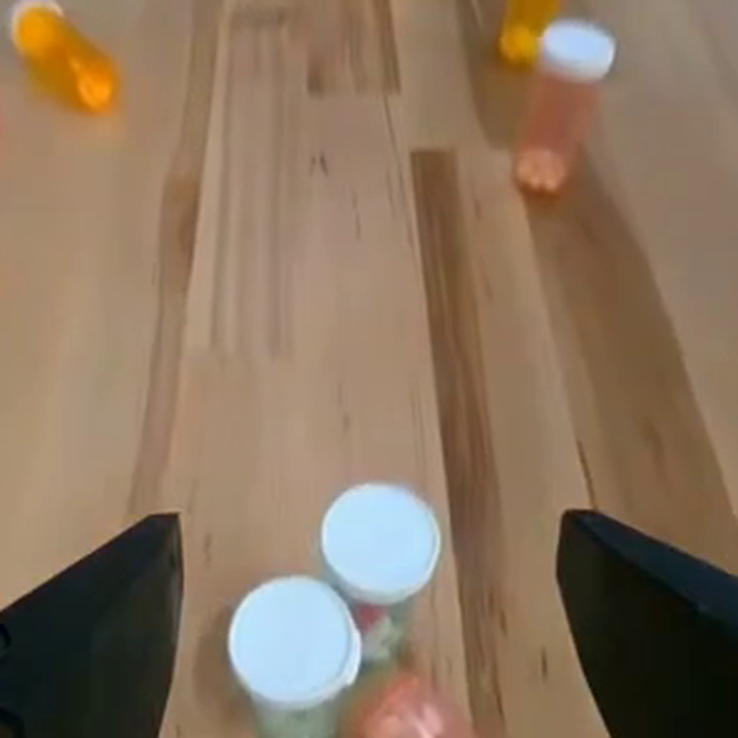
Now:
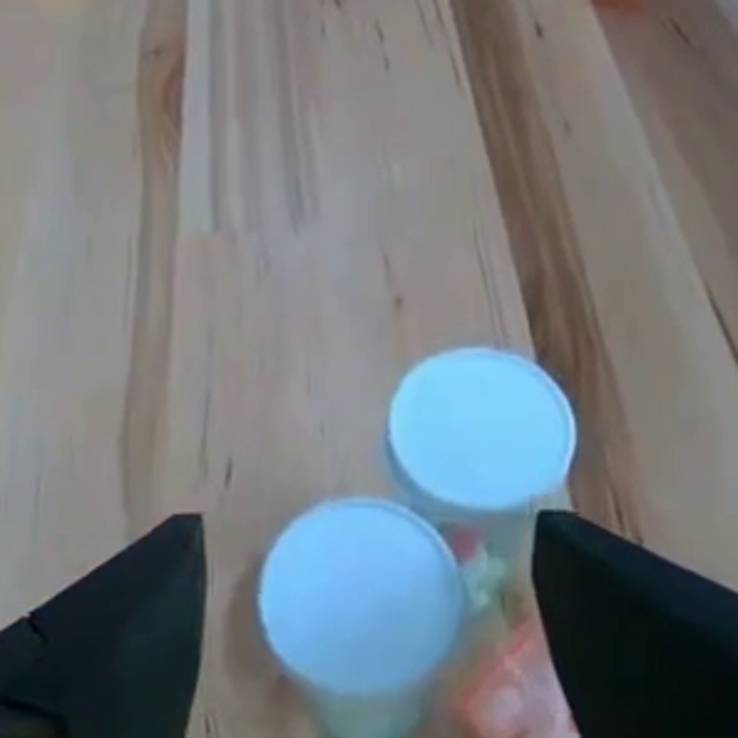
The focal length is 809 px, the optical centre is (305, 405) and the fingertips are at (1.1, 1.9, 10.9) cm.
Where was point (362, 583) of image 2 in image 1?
[295, 635]
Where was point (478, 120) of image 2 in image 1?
[422, 276]
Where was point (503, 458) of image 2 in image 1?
[394, 564]
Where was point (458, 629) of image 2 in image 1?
[358, 676]
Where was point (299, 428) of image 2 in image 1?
[262, 518]
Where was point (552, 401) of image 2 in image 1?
[430, 532]
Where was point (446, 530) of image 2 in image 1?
[354, 606]
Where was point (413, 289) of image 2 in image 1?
[357, 411]
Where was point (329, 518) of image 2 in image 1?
[278, 587]
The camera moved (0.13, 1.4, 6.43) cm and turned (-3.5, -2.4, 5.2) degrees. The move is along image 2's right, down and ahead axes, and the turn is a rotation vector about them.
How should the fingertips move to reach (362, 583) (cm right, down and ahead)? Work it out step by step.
In image 1: (295, 635)
Lens distortion: small
Without the rotation = (295, 635) rotated by (3.5, 2.4, -5.2) degrees = (347, 581)
Parallax in x = 347 - 362 = -15 px
Pixels from centre = 347 - 305 = 42 px
Depth = (focal length * move right - pixels from centre * move ahead) / parallax = (809 * 0.13 - 42 * 6.43) / (-15) = (105.17 - 270.06) / (-15) = -164.89 / (-15) = 11.0 cm
Right of the camera = (x - centre x) * depth / focal length = (362 - 305) * 11.0 / 809 = 0.8 cm
Down from the camera = (y - centre y) * depth / focal length = (583 - 405) * 11.0 / 809 = 2.4 cm
From the fingertips = (right, down, depth) - fingertips = (0.8, 2.4, 11.0) - (1.1, 1.9, 10.9) = (-0.3, 0.5, 0.1) cm
Is that point where the fingertips would close? yes
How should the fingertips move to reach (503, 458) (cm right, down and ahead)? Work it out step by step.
In image 1: (394, 564)
Lens distortion: small
Without the rotation = (394, 564) rotated by (3.5, 2.4, -5.2) degrees = (439, 504)
Parallax in x = 439 - 503 = -64 px
Pixels from centre = 439 - 305 = 134 px
Depth = (focal length * move right - pixels from centre * move ahead) / parallax = (809 * 0.13 - 134 * 6.43) / (-64) = (105.17 - 861.62) / (-64) = -756.45 / (-64) = 11.8 cm
Right of the camera = (x - centre x) * depth / focal length = (503 - 305) * 11.8 / 809 = 2.9 cm
Down from the camera = (y - centre y) * depth / focal length = (458 - 405) * 11.8 / 809 = 0.8 cm
From the fingertips = (right, down, depth) - fingertips = (2.9, 0.8, 11.8) - (1.1, 1.9, 10.9) = (1.8, -1.1, 0.9) cm
Is that point where the fingertips would close? maybe
